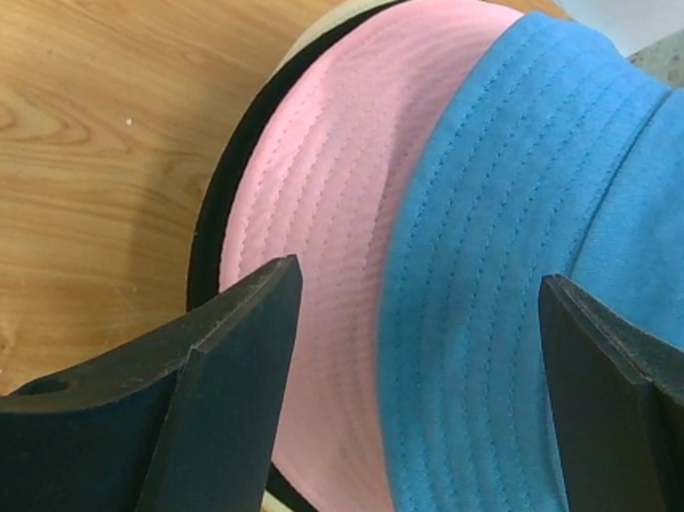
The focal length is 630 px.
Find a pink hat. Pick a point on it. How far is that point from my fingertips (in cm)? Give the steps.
Where the fingertips would meet: pixel (418, 280), depth ≈ 14.9 cm
Pink hat: pixel (338, 149), depth ≈ 19.6 cm
Forward = object depth − fingertip depth = 19.6 − 14.9 = 4.7 cm
Right of the fingertips ≈ -2.5 cm
Down from the fingertips ≈ -3.5 cm
Total distance = √(forward² + right² + down²) = √(4.7² + (-2.5)² + (-3.5)²) = 6.4 cm
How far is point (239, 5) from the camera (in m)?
0.359
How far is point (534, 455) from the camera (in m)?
0.168
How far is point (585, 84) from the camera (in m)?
0.189
